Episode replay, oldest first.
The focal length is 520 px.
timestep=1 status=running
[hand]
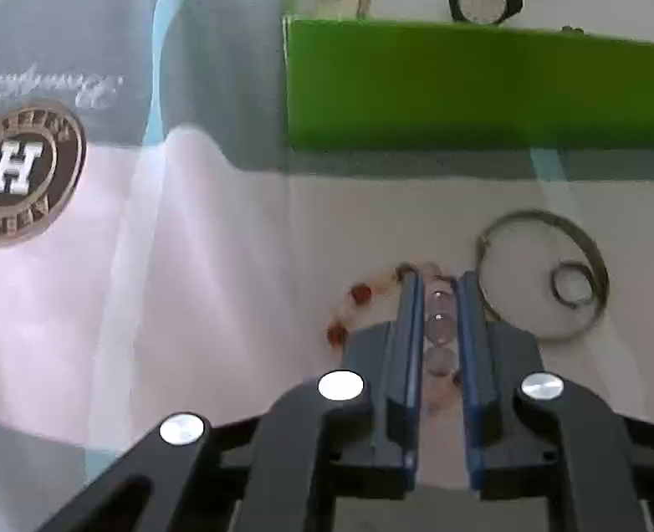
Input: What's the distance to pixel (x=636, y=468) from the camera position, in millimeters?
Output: 64 millimeters
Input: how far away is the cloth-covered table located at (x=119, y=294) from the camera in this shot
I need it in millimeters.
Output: 194 millimeters
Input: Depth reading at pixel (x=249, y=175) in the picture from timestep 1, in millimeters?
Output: 218 millimeters
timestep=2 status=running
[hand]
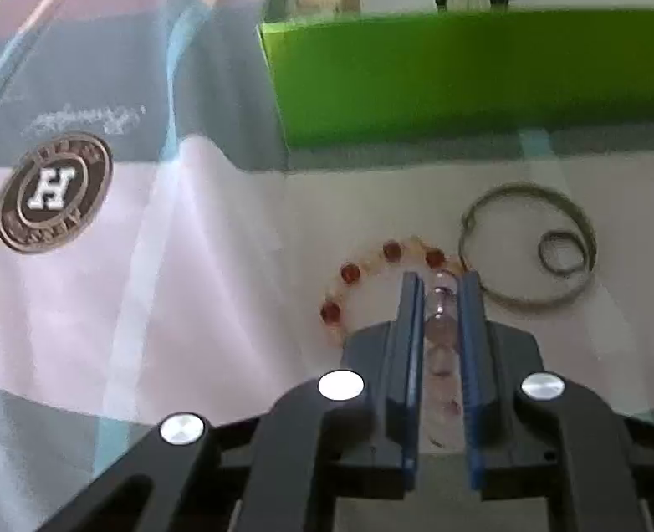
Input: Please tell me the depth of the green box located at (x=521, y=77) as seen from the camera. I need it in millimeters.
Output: 207 millimeters
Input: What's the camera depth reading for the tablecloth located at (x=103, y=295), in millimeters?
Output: 221 millimeters
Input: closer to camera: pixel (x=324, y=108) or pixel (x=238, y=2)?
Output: pixel (x=324, y=108)
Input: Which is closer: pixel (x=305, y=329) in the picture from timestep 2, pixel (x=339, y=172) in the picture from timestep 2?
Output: pixel (x=305, y=329) in the picture from timestep 2
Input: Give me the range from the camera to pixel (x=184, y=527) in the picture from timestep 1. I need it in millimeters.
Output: 62 millimeters
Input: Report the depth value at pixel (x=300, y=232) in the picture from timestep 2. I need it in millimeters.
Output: 225 millimeters
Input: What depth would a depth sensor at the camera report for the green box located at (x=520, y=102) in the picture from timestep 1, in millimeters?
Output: 199 millimeters
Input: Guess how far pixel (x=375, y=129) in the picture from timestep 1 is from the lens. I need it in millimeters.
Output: 214 millimeters
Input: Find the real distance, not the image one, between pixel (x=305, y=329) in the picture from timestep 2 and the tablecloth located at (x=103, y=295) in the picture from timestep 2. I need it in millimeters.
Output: 96 millimeters
